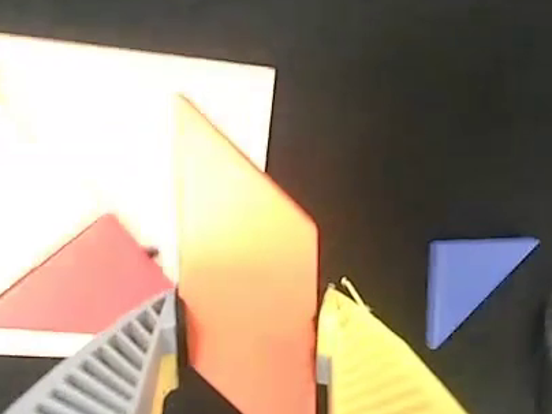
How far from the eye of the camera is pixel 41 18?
236 millimetres

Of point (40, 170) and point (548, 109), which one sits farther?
point (548, 109)

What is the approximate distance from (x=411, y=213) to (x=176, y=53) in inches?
4.86

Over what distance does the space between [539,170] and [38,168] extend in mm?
220

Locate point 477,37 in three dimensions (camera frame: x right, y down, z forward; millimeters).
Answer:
(88, -74, 276)

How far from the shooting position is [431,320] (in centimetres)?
28.8

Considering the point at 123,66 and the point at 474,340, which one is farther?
the point at 474,340

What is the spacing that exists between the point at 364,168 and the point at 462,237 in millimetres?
57

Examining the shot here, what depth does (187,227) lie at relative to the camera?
12.7 centimetres

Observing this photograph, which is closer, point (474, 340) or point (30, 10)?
point (30, 10)

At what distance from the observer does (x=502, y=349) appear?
0.300m

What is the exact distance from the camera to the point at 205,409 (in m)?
0.271

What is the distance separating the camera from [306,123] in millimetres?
265

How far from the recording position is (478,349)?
0.297m

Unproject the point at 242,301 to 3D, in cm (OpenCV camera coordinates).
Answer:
(-0.7, 2.0, 12.9)

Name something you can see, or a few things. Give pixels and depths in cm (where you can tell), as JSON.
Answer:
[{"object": "square wooden tray", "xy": [86, 114], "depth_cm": 24.3}, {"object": "red triangle", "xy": [74, 283], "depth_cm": 24.8}, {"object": "orange parallelogram", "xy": [238, 216]}]

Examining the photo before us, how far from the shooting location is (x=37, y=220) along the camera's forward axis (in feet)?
0.798
